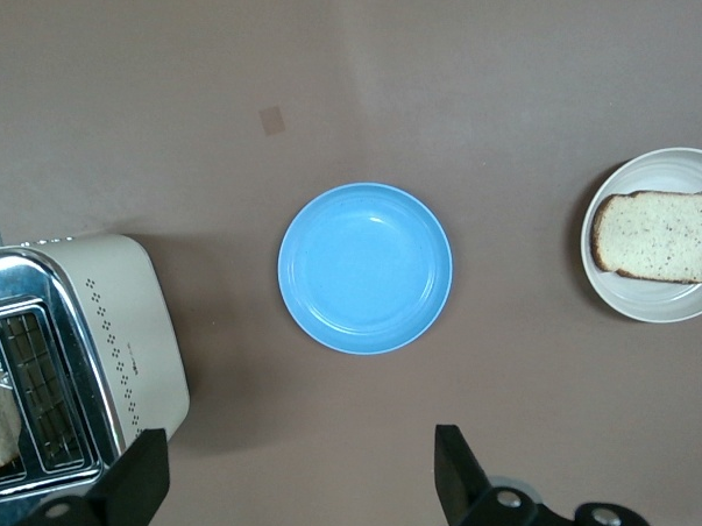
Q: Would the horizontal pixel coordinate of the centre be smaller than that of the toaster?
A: No.
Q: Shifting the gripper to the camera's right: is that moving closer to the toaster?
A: No.
